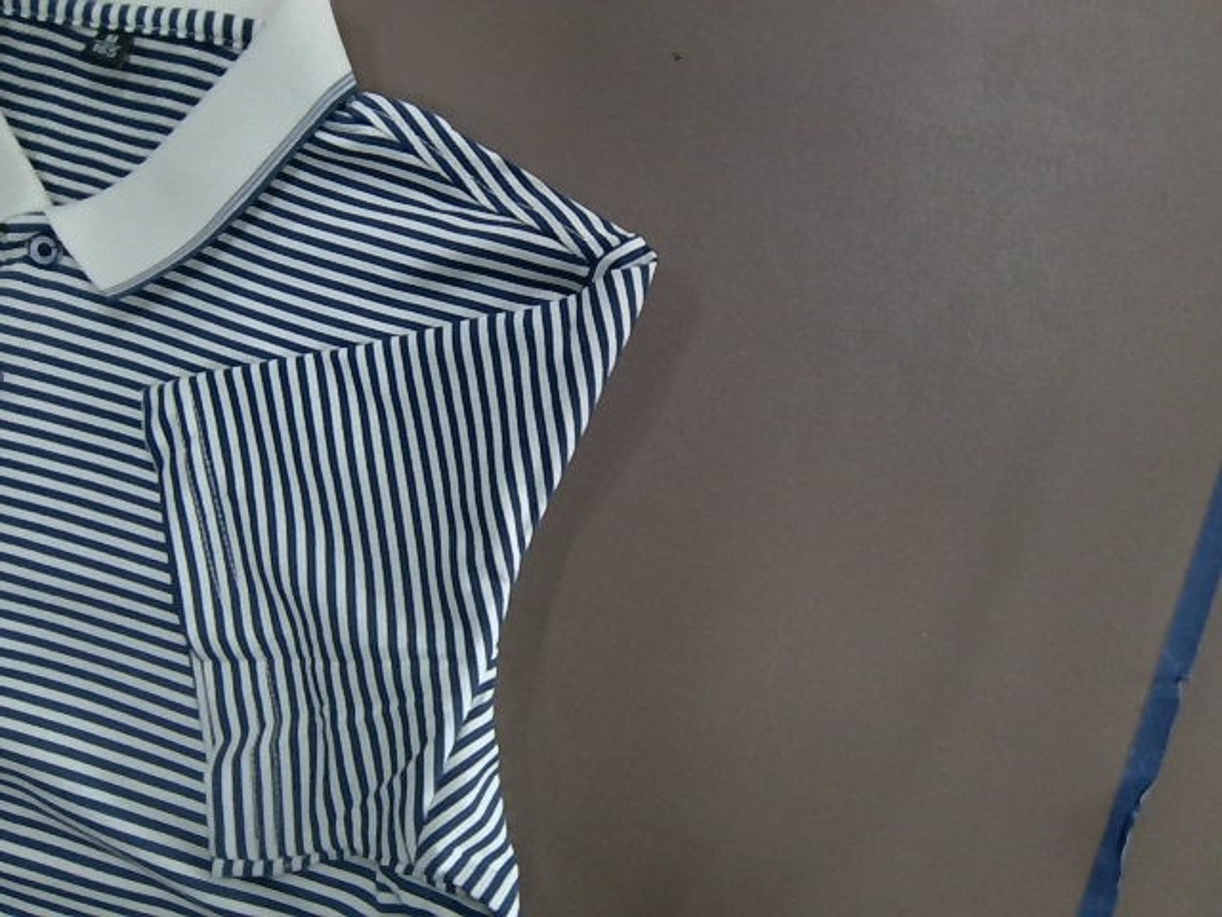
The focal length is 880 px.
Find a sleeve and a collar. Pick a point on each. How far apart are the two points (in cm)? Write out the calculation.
Sleeve: pixel (358, 491), depth: about 29.8 cm
Collar: pixel (138, 228), depth: about 30.9 cm
Gap across the image: about 12.2 cm
Depth gap = 30.9 - 29.8 = 1.1 cm
Straight-line distance = sqrt(gap across the image^2 + depth gap^2) = sqrt(12.2^2 + 1.1^2) = 12.2 cm
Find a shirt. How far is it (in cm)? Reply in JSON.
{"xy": [312, 335], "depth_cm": 30.7}
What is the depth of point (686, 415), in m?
0.30
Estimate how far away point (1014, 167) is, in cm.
29.5
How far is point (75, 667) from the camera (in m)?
0.30
